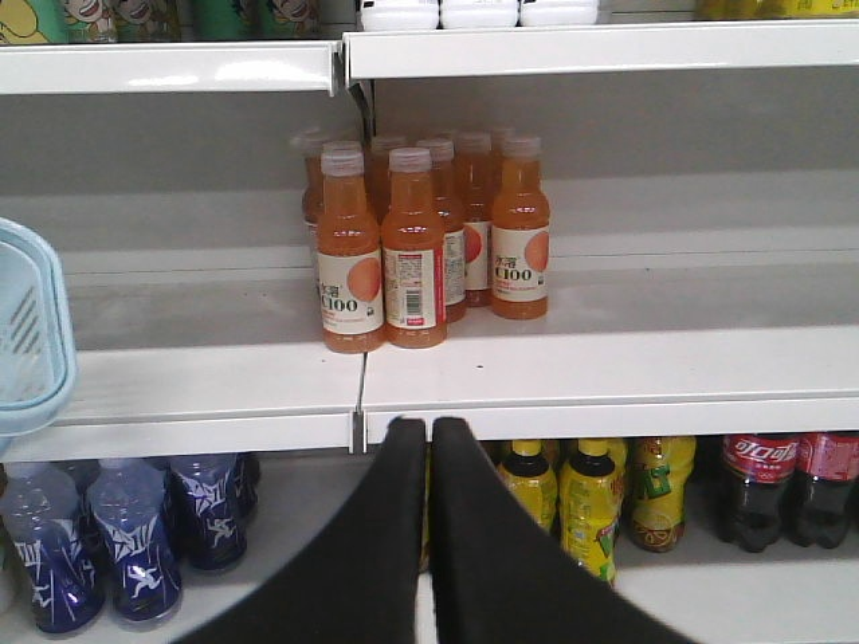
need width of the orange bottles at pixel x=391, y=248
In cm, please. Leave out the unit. 5.9
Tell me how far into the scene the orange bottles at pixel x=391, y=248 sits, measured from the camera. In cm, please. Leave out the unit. 64.4
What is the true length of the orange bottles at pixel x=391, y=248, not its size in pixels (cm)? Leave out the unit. 19.9
